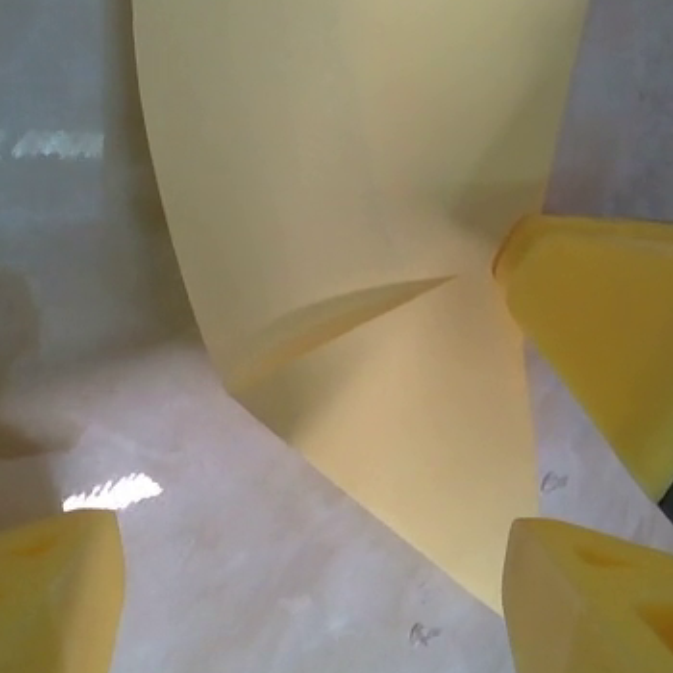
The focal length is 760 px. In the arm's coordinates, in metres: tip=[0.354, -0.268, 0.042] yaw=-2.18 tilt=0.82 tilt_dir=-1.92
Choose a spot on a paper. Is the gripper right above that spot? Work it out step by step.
Paper: at (362, 95)
Spot straight below the gripper: (193, 475)
Error right in the image ≈ 0.031 m
Error up in the image ≈ 0.053 m
Image right, in the arm's axes = (cos(yaw), sin(yaw)) = (cos(-2.18), sin(-2.18)) = (-0.572, -0.820)
Image up, in the arm's axes = (-sin(yaw), cos(yaw)) = (0.820, -0.572)
Move = error right · image right + error up · image up = 0.031 · (-0.572, -0.820) + 0.053 · (0.820, -0.572) = (0.026, -0.056) m
Goal = tip + move = (0.354, -0.268) + (0.026, -0.056) = (0.380, -0.324) m
Length of the move = √(0.026² + (-0.056)²) = 0.062 m
Lined up (within 0.02 m)? 0.062 ≥ 0.02, so no
